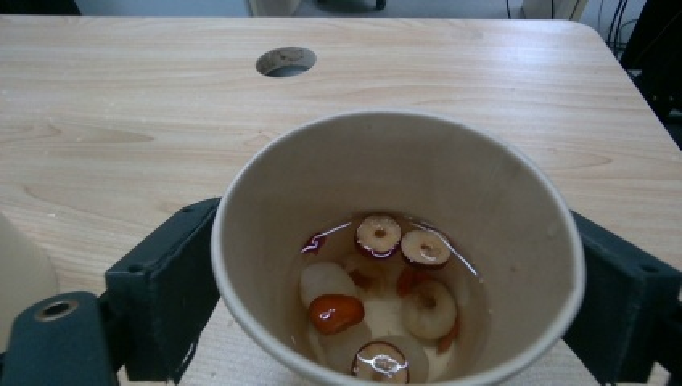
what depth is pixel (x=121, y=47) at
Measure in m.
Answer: approximately 0.32 m
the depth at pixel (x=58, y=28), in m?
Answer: approximately 0.36 m
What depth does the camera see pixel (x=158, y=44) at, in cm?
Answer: approximately 32 cm
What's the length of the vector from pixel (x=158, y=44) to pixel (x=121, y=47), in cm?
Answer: approximately 3 cm
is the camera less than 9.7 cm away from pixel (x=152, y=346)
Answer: yes
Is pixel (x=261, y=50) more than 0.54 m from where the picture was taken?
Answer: no
